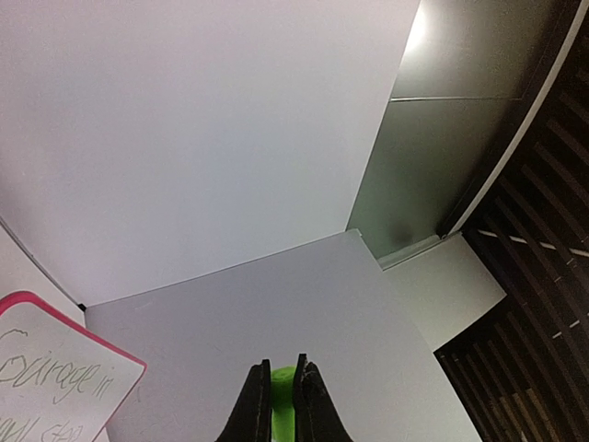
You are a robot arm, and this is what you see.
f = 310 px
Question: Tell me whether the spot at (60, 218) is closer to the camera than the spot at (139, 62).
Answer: no

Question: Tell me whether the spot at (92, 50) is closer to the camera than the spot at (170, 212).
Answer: yes

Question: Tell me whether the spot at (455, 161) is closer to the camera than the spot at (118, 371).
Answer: no

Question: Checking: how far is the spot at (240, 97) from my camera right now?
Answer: around 55.3 centimetres

